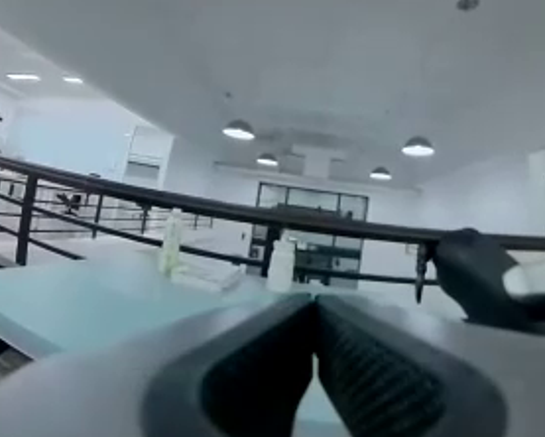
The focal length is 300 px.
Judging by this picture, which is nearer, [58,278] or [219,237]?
[58,278]

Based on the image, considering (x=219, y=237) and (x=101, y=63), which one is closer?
(x=101, y=63)

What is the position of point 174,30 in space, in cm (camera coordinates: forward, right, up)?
(381.4, -157.3, 274.2)

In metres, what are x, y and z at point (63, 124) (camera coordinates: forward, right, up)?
(5.964, -4.848, 1.898)

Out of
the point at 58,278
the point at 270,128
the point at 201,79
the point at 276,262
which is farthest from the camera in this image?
the point at 270,128

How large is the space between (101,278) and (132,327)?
30.8 centimetres

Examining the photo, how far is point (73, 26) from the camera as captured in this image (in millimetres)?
2731

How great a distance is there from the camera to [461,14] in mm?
2495

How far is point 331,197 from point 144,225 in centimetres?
464.1

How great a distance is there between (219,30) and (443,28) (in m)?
3.142

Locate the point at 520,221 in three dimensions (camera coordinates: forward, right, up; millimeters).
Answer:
(3653, 3713, -226)

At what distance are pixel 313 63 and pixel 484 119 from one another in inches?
121.45

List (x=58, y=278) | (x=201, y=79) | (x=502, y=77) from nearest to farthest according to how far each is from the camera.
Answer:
(x=58, y=278) → (x=502, y=77) → (x=201, y=79)

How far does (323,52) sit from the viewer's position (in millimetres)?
3831

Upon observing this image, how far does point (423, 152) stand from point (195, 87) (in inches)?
170.47

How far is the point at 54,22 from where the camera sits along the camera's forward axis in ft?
8.246

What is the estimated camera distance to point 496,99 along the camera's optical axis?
361.4cm

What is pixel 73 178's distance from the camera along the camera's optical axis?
1.491 metres

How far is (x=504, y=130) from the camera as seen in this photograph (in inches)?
141.55

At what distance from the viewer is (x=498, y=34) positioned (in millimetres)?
2570

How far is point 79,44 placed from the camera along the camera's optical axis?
2963 mm

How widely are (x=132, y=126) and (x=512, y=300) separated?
7245mm

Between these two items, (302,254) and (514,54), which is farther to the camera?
(302,254)
